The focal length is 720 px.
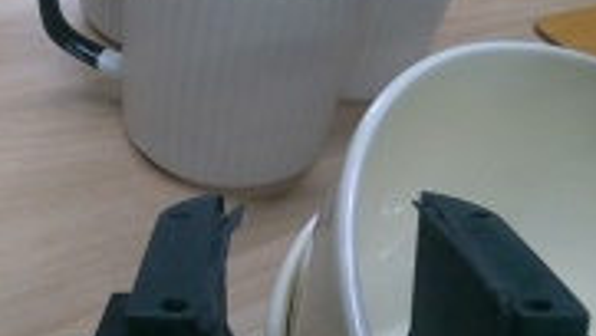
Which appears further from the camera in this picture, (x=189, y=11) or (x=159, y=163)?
(x=159, y=163)

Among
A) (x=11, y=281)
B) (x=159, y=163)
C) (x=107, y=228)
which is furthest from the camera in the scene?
(x=159, y=163)

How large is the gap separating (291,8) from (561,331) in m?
0.170

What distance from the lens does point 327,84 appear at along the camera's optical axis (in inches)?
10.27

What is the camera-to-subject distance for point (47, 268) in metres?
0.235

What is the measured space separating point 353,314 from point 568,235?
103mm

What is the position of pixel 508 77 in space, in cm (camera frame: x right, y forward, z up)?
(3.9, 13.8, 1.7)

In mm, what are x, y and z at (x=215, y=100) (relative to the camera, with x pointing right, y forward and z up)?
(-29, 246, 23)

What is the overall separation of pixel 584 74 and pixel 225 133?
0.141 metres

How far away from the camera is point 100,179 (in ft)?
0.889

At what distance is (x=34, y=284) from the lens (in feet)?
0.750

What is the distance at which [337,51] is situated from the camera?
251 mm

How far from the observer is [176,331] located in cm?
7.1

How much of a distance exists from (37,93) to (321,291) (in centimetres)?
24.4

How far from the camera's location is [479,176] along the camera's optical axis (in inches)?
6.48

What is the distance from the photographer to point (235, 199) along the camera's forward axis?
0.278 meters

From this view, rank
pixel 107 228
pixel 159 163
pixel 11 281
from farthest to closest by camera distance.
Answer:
pixel 159 163 → pixel 107 228 → pixel 11 281

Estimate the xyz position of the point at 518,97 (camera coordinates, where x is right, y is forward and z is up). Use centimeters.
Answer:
(4.3, 14.4, 1.4)

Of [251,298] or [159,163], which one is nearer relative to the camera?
[251,298]

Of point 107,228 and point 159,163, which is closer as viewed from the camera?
point 107,228

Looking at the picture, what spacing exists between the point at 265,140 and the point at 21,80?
0.120m

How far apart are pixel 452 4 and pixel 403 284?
0.319 metres

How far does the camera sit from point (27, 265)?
234 millimetres
